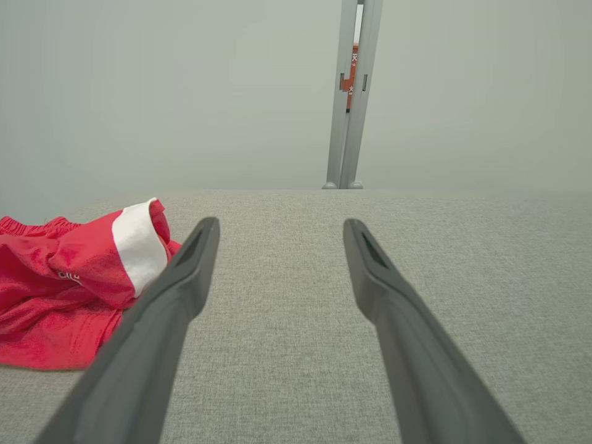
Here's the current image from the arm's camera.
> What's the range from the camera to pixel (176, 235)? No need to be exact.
332 mm
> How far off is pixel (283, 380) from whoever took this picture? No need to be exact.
201 mm
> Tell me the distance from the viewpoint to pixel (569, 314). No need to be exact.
258 mm
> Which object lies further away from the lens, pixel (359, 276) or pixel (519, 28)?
pixel (519, 28)
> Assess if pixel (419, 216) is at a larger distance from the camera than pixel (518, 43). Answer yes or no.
no
